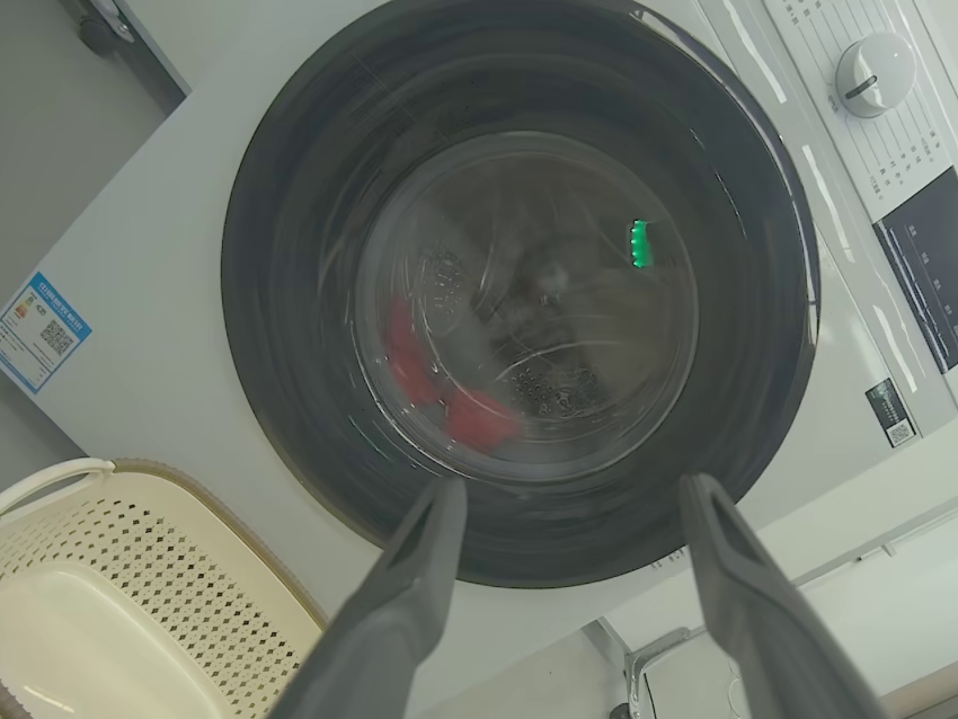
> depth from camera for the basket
17.7 inches.
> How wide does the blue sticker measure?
2.6 inches.
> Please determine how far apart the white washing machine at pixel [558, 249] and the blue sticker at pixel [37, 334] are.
17.8 inches.
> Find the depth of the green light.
17.0 inches.
